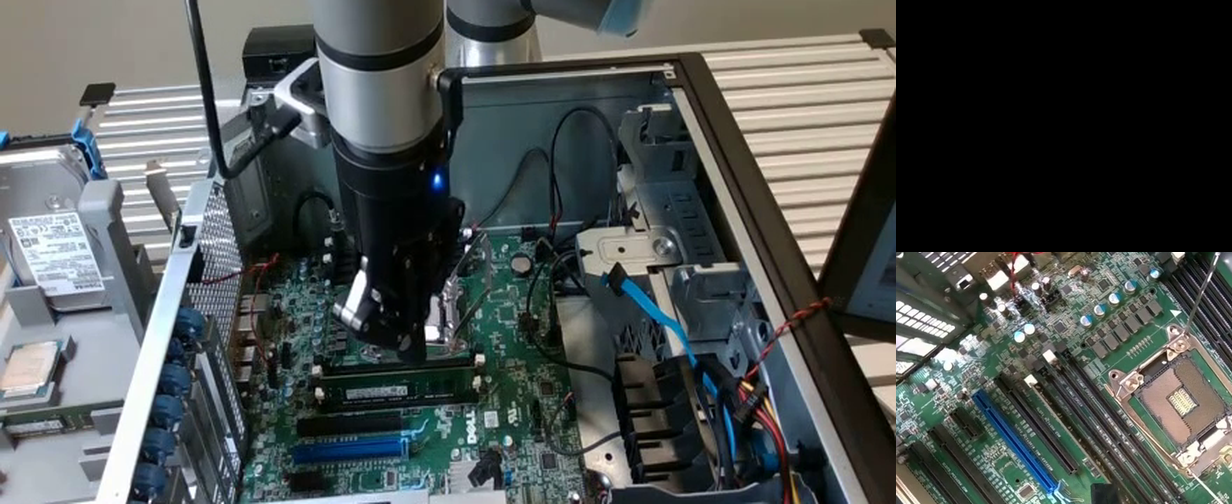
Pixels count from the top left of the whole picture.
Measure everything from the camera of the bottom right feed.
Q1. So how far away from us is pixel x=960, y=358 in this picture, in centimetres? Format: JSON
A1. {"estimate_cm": 21.6}

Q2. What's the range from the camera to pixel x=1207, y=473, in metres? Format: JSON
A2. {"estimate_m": 0.204}

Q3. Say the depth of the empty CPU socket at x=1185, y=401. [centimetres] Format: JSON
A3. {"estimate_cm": 20.5}

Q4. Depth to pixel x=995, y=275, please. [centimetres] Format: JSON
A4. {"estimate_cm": 19.9}

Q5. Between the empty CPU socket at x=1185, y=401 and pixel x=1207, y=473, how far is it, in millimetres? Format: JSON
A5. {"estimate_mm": 59}

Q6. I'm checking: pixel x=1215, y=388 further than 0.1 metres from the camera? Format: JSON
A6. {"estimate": true}

